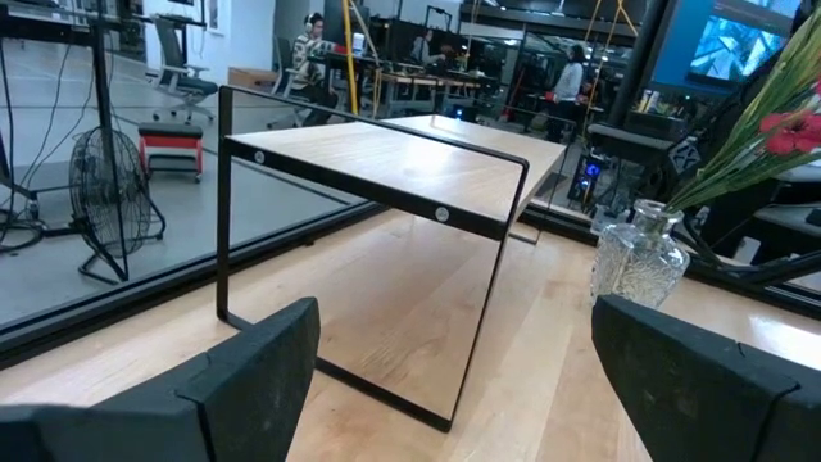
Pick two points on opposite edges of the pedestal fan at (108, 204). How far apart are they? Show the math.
Real size: about 31.1 cm
Endpoints: (74, 210), (150, 199)
Size in the image = sqrt((150 - 74)^2 + (210 - 199)^2) = 77 px
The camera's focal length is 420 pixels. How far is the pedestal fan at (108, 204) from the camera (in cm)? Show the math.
Depth = focal length * real size / size in the image = 420 * 31.1 / 77 = 169.6 cm
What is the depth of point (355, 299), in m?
0.389
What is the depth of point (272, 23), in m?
4.354
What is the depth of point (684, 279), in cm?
59.2
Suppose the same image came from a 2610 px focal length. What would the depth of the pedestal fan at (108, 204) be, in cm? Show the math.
Depth = focal length * real size / size in the image = 2610 * 31.1 / 77 = 1054.2 cm
